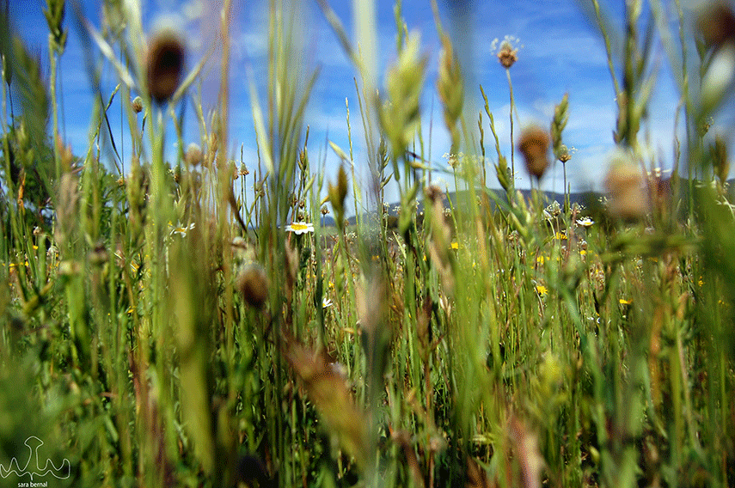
Operator: What's the minimum gripper opening that fits around the brown seed pod at (165, 64)?
Robot: 7 millimetres
Operator: What's the physical length of the brown seed pod at (165, 64)?
Robot: 15 millimetres
